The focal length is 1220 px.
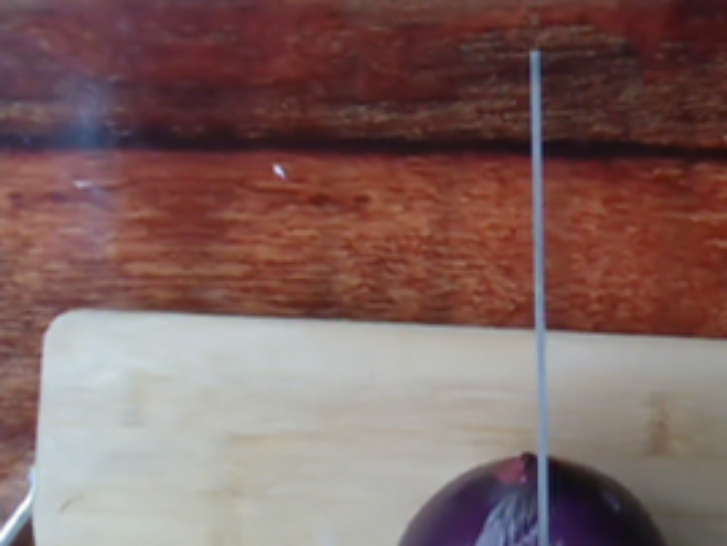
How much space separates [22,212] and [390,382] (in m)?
0.144

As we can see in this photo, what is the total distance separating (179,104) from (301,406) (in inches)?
4.59

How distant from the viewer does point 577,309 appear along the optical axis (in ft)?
1.359

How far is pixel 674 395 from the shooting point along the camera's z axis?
1.275 feet

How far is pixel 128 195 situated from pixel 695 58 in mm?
203

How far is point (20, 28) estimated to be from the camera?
45.9 cm

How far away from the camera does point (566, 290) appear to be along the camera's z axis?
0.416 metres

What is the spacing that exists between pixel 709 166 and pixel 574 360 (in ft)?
0.277

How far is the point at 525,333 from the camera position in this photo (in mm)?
400

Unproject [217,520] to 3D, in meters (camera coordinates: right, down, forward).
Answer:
(-0.047, 0.081, 0.410)

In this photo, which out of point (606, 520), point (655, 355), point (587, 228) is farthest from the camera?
point (587, 228)

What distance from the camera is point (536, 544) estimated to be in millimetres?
322

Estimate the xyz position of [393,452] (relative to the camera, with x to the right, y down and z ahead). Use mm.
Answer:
(9, 59, 403)

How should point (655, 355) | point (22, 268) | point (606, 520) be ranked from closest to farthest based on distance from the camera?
point (606, 520) → point (655, 355) → point (22, 268)

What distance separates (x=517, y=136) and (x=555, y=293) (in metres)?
0.056

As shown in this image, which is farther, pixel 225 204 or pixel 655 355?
pixel 225 204

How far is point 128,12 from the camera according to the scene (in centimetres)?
45.3

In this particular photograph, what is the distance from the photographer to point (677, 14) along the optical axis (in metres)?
0.419

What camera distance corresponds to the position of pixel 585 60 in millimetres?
423

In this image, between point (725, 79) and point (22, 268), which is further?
point (22, 268)

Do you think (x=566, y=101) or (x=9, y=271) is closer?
(x=566, y=101)

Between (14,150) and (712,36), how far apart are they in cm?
24.5

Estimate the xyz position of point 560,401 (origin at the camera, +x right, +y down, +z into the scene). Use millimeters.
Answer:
(64, 42, 395)
